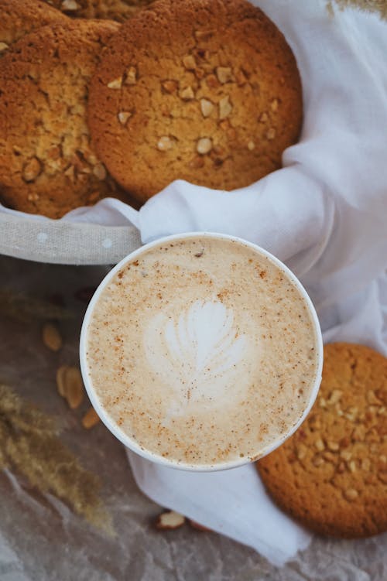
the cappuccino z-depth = 352mm
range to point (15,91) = 387mm
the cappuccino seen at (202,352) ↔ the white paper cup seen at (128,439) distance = 41mm
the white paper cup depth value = 349mm
